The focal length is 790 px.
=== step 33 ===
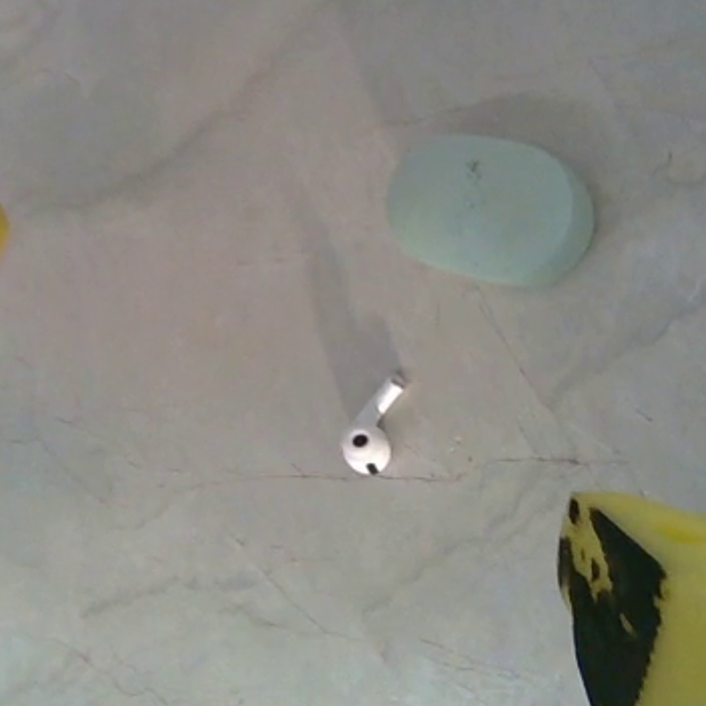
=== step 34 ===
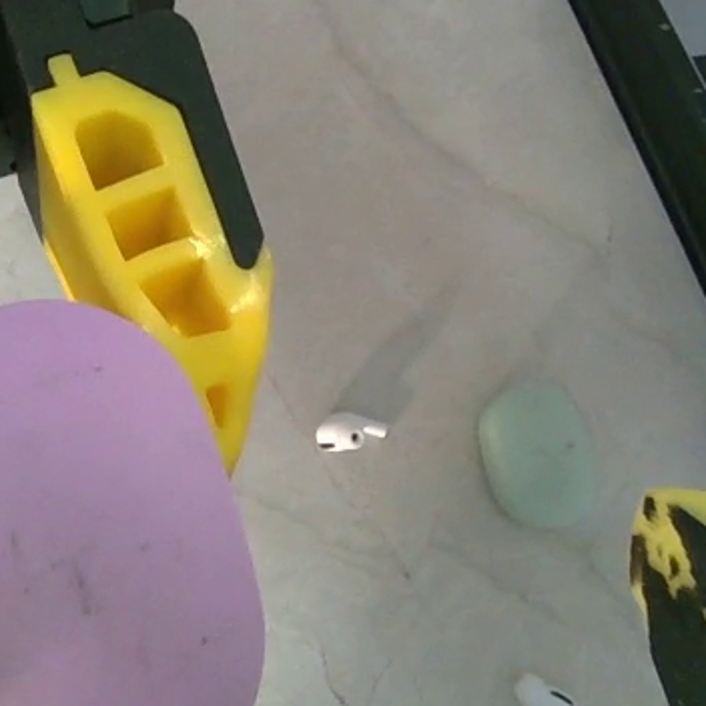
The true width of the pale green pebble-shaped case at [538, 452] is 4.8cm.
